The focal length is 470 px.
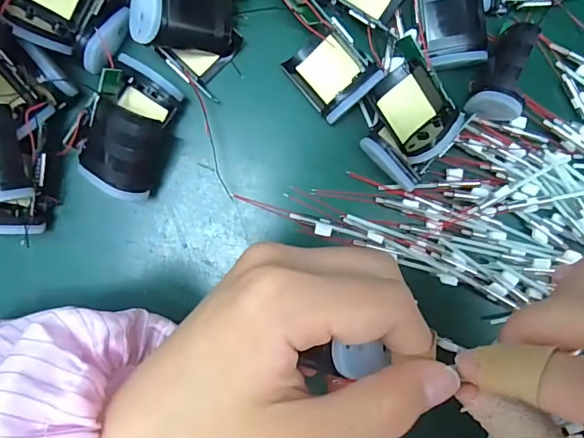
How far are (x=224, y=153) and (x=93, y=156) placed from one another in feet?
0.205

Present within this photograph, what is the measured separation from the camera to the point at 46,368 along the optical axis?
146 mm

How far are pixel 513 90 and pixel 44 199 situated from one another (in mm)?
231

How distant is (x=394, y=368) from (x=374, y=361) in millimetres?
11

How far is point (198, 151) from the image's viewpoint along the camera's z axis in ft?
0.815

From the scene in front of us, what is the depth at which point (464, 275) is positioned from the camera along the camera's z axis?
24.0 cm

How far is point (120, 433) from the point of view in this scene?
14.6 centimetres

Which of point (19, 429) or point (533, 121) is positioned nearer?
point (19, 429)

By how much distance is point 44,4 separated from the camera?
0.225m

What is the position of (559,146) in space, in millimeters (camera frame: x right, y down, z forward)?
(146, -40, 242)

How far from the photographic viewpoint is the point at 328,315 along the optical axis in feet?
0.439

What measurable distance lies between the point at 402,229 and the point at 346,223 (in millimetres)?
30

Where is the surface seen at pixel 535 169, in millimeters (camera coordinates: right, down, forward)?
(130, -27, 238)

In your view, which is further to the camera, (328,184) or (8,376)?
(328,184)

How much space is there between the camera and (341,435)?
133 mm

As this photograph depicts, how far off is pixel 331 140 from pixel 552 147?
12.0 centimetres

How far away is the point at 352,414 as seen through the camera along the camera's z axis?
134 mm

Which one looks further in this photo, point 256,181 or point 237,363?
point 256,181

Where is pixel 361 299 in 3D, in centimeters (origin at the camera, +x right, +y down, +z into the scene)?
(2.1, 2.4, 13.8)

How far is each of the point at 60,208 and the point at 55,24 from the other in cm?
8.7

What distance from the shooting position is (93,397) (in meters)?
0.149
